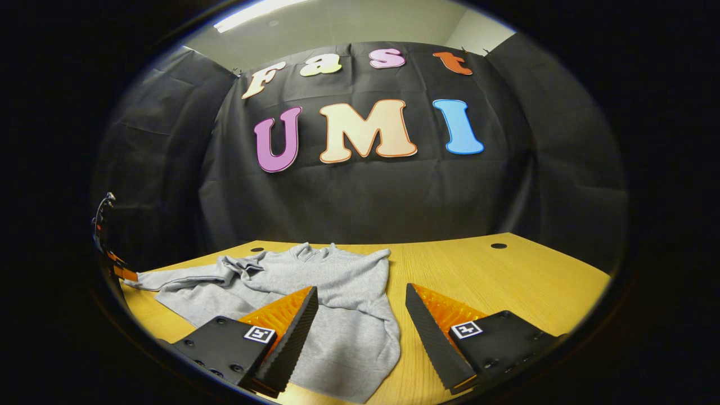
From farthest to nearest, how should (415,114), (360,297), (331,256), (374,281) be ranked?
(415,114), (331,256), (374,281), (360,297)

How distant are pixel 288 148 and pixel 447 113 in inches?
27.72

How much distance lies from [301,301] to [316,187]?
0.64 meters

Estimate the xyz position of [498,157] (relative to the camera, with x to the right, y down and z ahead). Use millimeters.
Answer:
(585, -242, 572)

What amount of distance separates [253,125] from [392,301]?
1.04 metres

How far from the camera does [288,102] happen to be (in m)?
0.70

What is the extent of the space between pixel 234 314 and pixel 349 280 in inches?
9.82

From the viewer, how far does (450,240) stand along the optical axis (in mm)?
625

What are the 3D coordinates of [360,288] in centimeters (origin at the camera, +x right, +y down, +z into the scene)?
(0.0, 17.7, 31.8)

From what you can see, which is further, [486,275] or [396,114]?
[396,114]

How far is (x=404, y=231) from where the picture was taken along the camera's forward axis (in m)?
0.68

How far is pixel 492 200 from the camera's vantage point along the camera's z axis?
23.59 inches

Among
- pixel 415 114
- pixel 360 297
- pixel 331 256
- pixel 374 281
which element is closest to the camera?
pixel 360 297

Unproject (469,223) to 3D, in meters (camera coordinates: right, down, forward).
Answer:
(0.437, 0.071, 0.628)

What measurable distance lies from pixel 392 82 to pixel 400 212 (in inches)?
26.07

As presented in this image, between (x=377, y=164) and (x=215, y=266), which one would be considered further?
(x=377, y=164)

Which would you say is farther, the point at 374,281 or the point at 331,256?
the point at 331,256

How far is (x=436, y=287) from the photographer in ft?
1.00

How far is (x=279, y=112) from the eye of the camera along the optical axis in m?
0.71

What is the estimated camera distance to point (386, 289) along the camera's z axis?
0.33m

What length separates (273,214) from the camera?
769 millimetres

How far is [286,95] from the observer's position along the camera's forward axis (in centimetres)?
69.6

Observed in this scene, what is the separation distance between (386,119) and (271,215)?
2.276 ft
